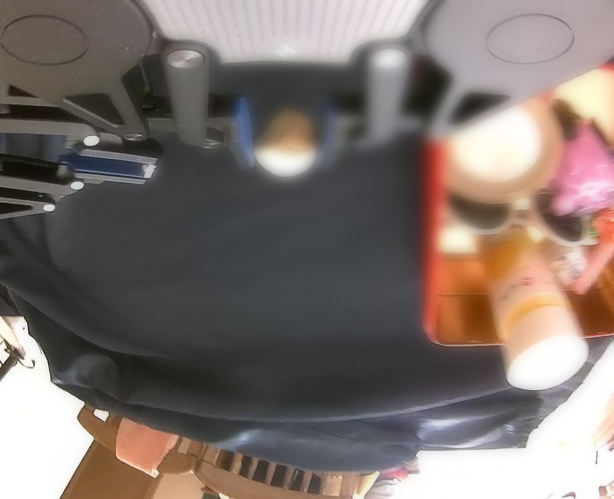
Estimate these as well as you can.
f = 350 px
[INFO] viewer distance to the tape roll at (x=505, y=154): 16.3 cm
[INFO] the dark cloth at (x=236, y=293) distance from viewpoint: 31.7 cm
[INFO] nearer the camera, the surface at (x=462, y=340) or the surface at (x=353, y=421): the surface at (x=462, y=340)
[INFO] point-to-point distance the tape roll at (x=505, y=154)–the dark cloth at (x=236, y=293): 25.0 cm
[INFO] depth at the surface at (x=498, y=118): 15.2 cm
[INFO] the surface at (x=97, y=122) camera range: 7.7 cm
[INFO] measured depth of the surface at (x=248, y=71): 20.3 cm
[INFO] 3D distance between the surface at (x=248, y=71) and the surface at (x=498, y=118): 15.4 cm
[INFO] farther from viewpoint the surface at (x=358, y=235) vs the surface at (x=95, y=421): the surface at (x=95, y=421)
